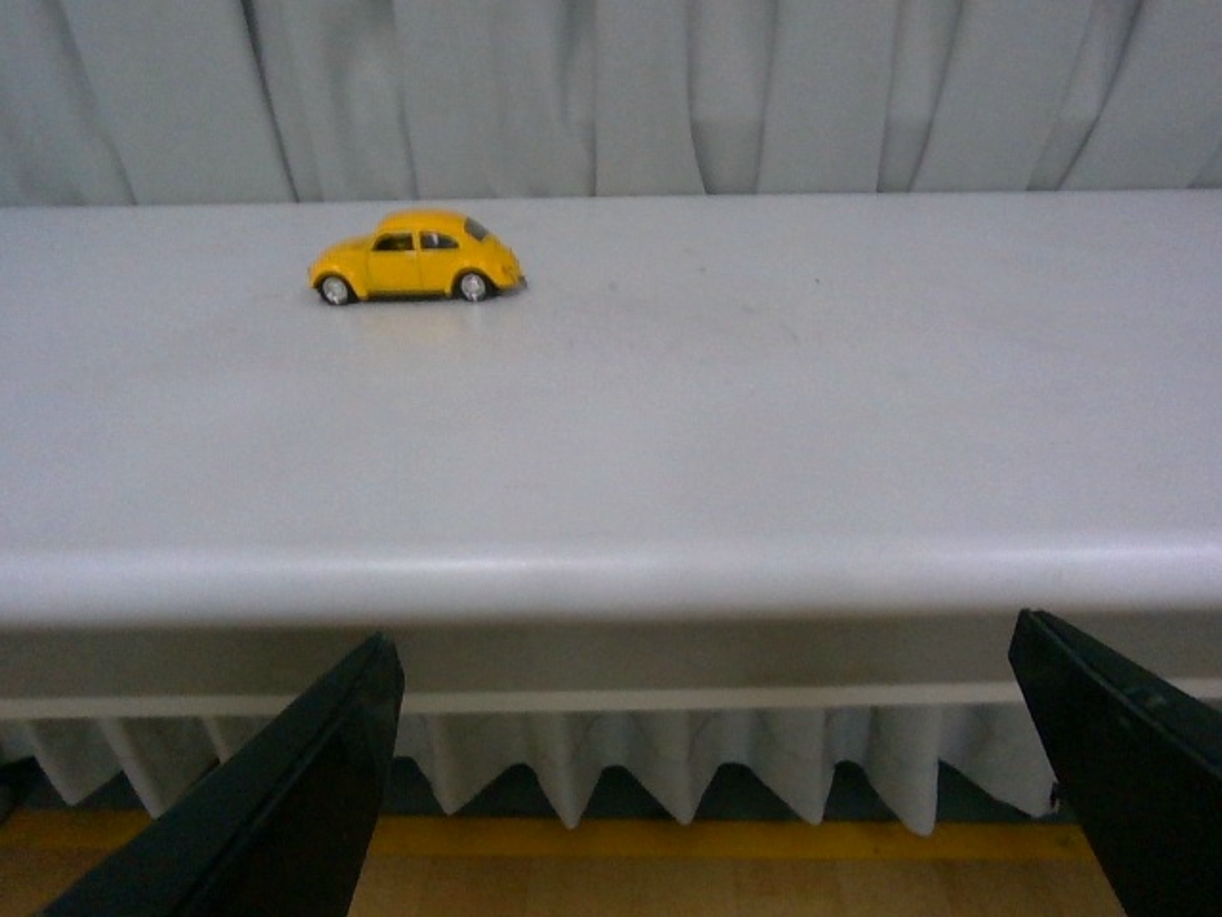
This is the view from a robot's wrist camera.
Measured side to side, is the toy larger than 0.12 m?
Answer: no
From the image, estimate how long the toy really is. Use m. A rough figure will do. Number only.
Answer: 0.12
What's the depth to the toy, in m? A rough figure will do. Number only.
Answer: 0.45
